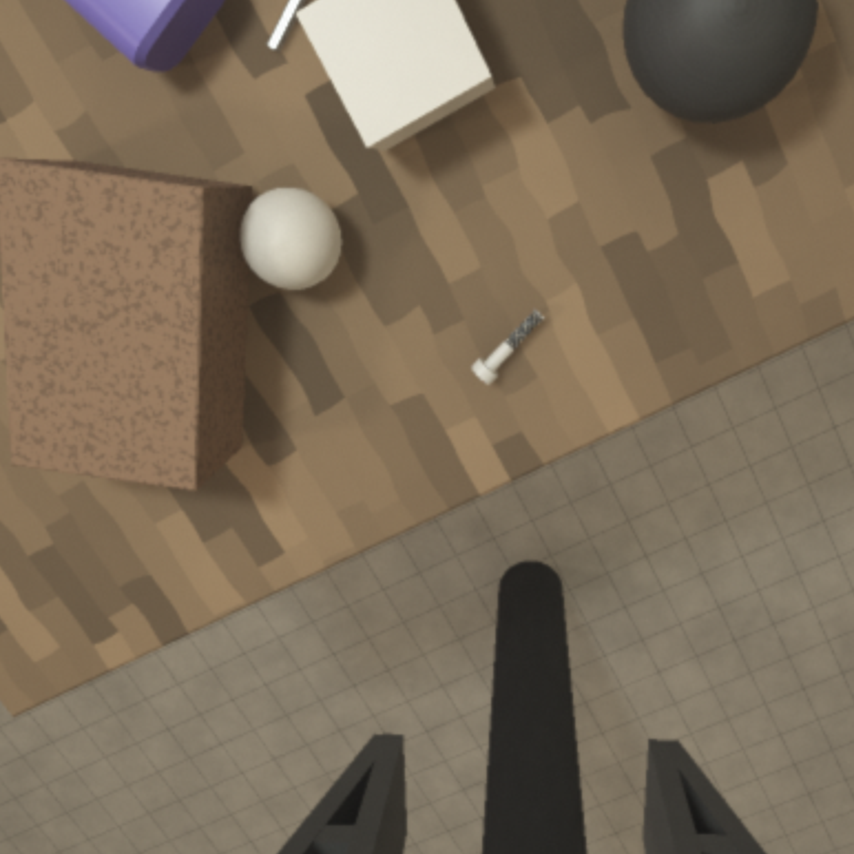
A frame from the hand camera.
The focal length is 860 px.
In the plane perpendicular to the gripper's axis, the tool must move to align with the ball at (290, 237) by 9.1 centimeters to the left and 5.8 centimeters up.
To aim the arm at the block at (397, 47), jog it 4.8 centimeters to the left and 12.3 centimeters up.
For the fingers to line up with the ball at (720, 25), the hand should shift 6.0 centimeters to the right.
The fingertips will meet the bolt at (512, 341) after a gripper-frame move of 0.7 centimeters to the left, 1.3 centimeters up and 27.4 centimeters forward.
